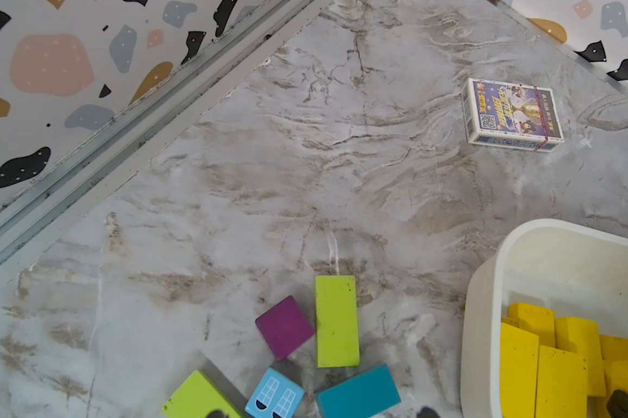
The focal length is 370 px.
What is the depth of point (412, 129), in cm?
33.8
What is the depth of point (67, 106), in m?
0.302
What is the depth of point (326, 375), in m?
0.256
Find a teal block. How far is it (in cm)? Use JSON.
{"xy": [350, 403], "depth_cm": 23.0}
